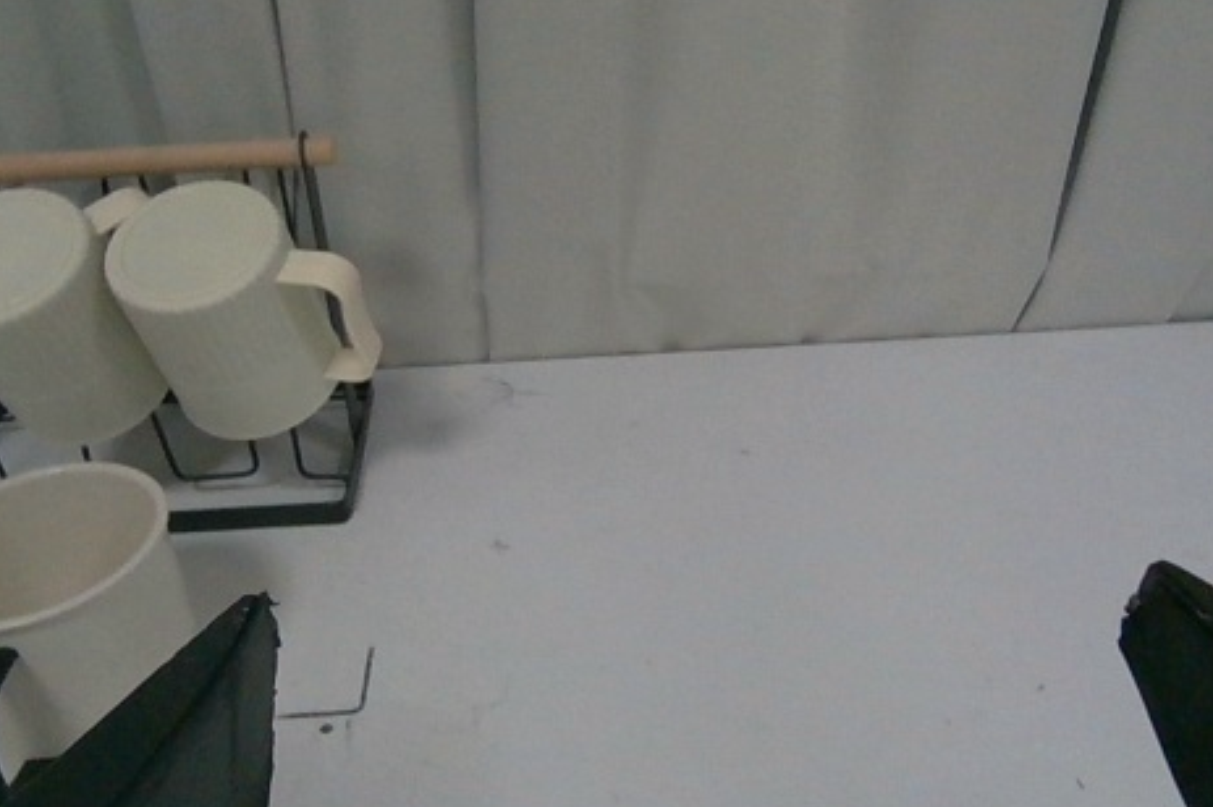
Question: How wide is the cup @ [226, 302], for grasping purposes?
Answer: 84 mm

